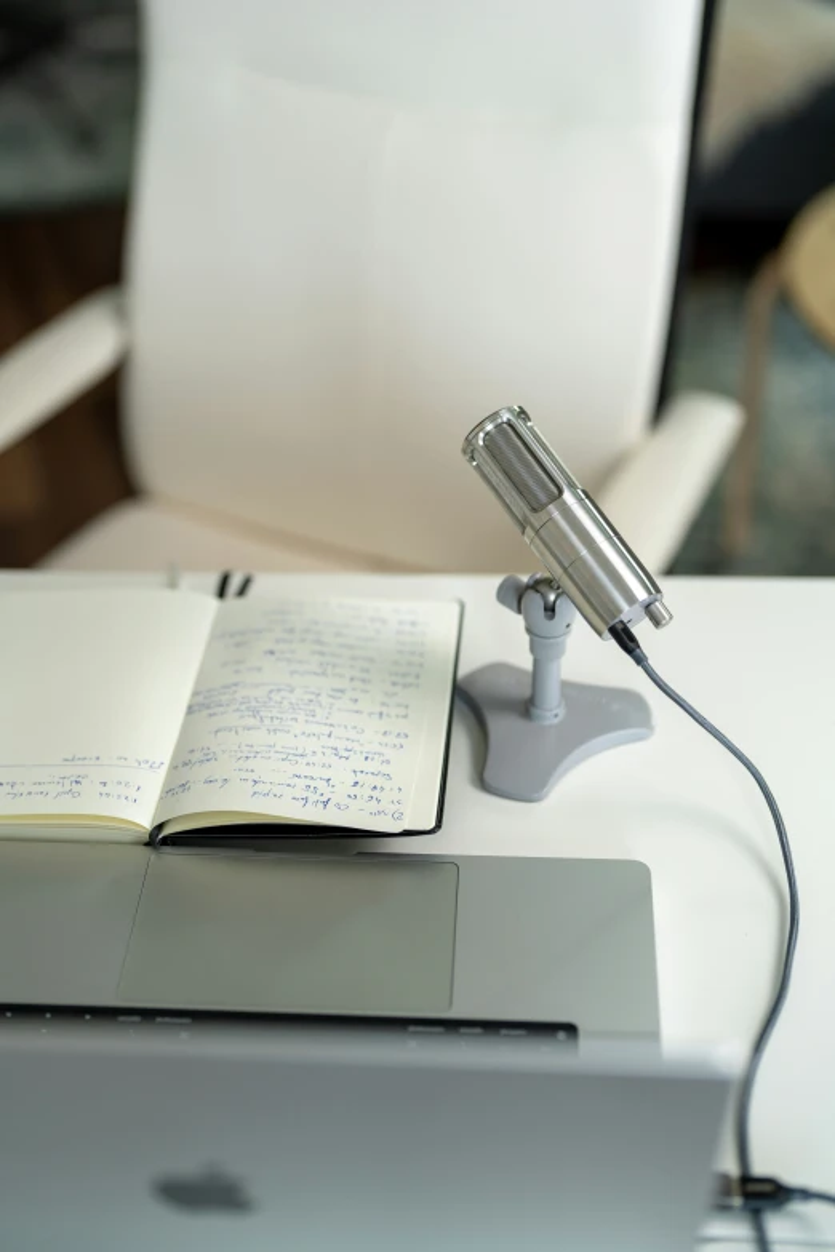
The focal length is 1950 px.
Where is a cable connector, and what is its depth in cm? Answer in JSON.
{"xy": [752, 1193], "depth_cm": 86.9}
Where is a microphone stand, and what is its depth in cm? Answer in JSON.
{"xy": [546, 702], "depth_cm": 105.4}
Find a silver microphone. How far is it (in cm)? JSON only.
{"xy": [563, 523], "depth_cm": 95.5}
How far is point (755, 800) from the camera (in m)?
1.032
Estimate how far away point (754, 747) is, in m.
1.057
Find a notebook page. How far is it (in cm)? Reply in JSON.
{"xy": [320, 713], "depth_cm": 104.3}
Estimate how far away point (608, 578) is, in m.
0.957
